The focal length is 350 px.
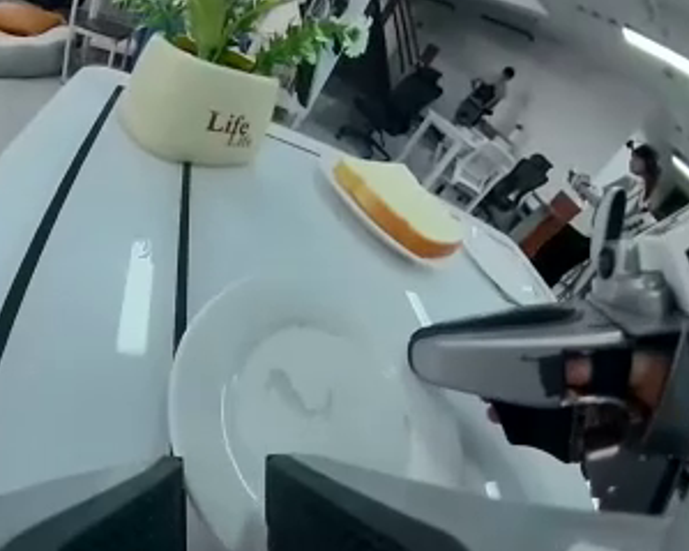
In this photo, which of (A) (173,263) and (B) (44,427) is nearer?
(B) (44,427)

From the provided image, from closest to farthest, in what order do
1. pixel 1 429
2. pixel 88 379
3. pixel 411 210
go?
1. pixel 1 429
2. pixel 88 379
3. pixel 411 210

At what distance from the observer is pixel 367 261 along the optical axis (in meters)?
0.293

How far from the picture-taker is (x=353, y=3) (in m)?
2.747

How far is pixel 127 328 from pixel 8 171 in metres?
0.127

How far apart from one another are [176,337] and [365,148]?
391.1cm

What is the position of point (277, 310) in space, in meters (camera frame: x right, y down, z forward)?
(-0.028, 0.015, 0.147)

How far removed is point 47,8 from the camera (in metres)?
1.563

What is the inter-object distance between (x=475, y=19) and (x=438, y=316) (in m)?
6.766

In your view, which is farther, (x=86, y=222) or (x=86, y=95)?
(x=86, y=95)

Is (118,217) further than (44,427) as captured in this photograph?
Yes

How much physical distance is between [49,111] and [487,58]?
6387mm

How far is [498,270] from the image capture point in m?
0.495

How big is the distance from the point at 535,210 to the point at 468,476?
17.328ft

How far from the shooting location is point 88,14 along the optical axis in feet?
5.335

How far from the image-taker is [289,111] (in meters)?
3.214

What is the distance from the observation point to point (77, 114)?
0.662 feet

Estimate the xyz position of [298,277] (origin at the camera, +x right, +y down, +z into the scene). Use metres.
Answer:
(-0.029, 0.001, 0.221)

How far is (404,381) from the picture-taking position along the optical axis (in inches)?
7.04

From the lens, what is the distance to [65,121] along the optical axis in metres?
0.188

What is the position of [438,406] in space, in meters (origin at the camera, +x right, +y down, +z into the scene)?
(0.053, 0.069, 0.187)

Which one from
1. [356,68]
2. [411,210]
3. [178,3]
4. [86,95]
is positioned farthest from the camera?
[356,68]

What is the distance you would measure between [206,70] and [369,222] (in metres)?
0.184
